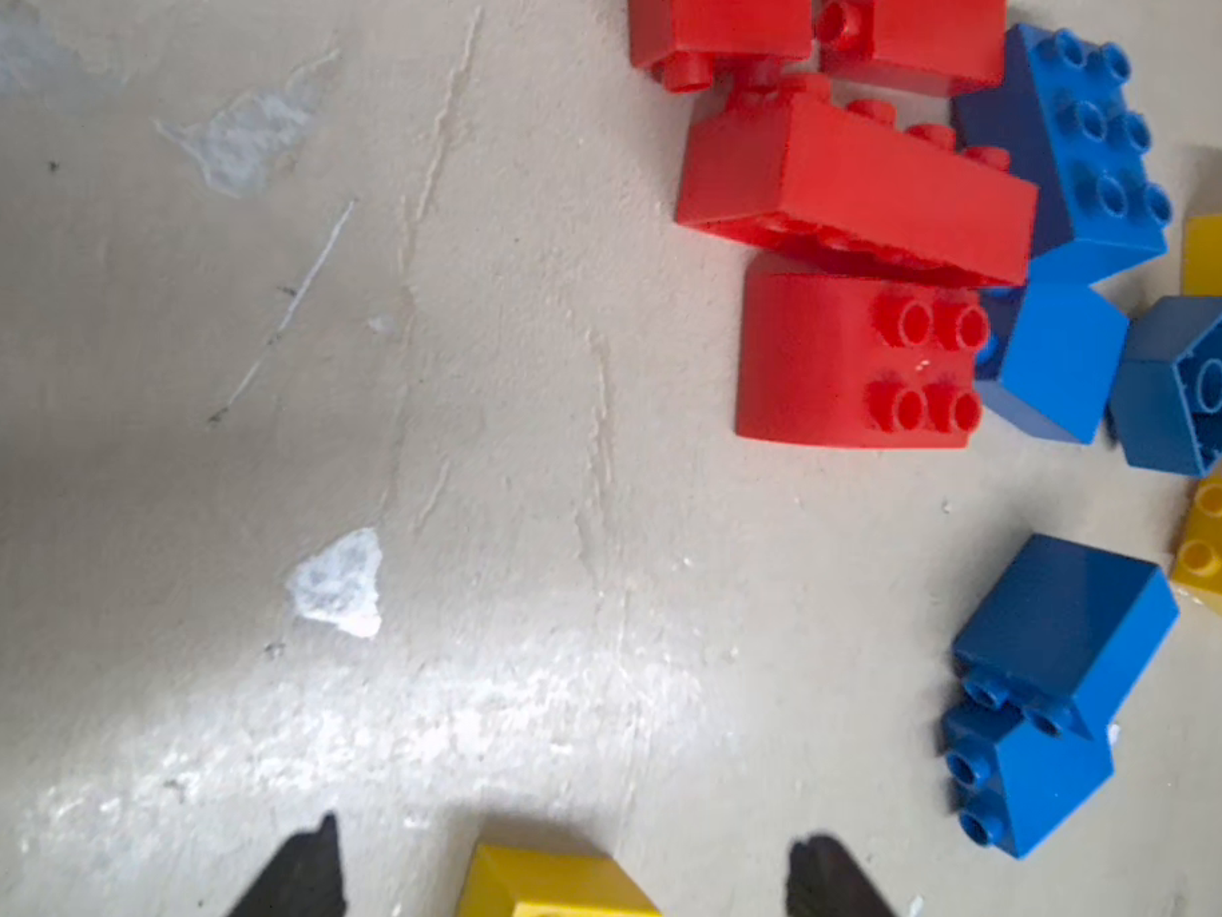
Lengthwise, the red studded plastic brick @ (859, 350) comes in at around 5 cm.
